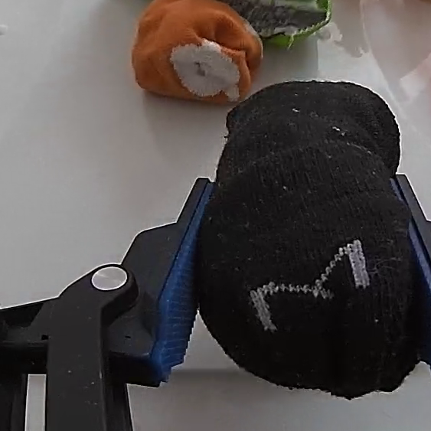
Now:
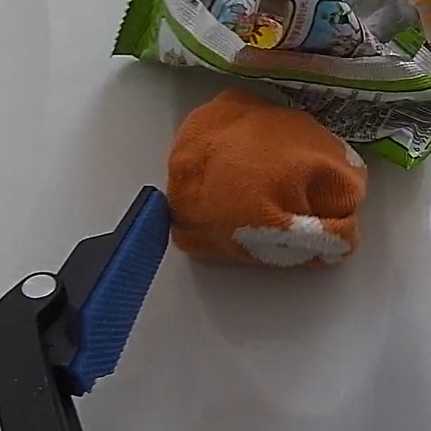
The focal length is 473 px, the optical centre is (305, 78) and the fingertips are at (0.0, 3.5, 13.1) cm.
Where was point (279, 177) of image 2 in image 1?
[199, 19]
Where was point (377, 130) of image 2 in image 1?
[274, 28]
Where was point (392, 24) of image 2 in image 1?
out of view
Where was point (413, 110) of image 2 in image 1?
[300, 20]
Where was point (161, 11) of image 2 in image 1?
out of view
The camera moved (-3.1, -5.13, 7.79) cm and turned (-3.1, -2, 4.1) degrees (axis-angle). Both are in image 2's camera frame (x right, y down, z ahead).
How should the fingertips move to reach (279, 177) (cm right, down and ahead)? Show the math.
In image 1: (199, 19)
Lens distortion: small
Without the rotation = (199, 19) rotated by (3.1, 2, -4.1) degrees = (211, 1)
Shift in y = 1 − 177 = -176 px
Pixels from centre = 1 − 78 = -77 px
Depth = (focal length × move down − pixels from centre × move ahead) ÷ shift = (473 × (-5.13) − (-77) × 7.79) ÷ (-176) = (-2426.49 − (-599.83)) ÷ (-176) = -1826.66 ÷ (-176) = 10.4 cm
Right of the camera = (x − centre x) × depth ÷ focal length = (279 − 305) × 10.4 ÷ 473 = -0.6 cm
Down from the camera = (y − centre y) × depth ÷ focal length = (177 − 78) × 10.4 ÷ 473 = 2.2 cm
Offset = (right, down, depth) − fingertips = (-0.6, 2.2, 10.4) − (0.0, 3.5, 13.1) = (-0.6, -1.3, -2.7) cm
Is that point where the fingertips would close? no
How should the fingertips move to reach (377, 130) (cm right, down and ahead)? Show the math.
In image 1: (274, 28)
Lens distortion: small
Without the rotation = (274, 28) rotated by (3.1, 2, -4.1) degrees = (286, 4)
Shift in y = 4 − 130 = -126 px
Pixels from centre = 4 − 78 = -74 px
Depth = (focal length × move down − pixels from centre × move ahead) ÷ shift = (473 × (-5.13) − (-74) × 7.79) ÷ (-126) = (-2426.49 − (-576.46)) ÷ (-126) = -1850.03 ÷ (-126) = 14.7 cm
Right of the camera = (x − centre x) × depth ÷ focal length = (377 − 305) × 14.7 ÷ 473 = 2.2 cm
Down from the camera = (y − centre y) × depth ÷ focal length = (130 − 78) × 14.7 ÷ 473 = 1.6 cm
Offset = (right, down, depth) − fingertips = (2.2, 1.6, 14.7) − (0.0, 3.5, 13.1) = (2.2, -1.9, 1.6) cm
Is that point where the fingertips would close? no
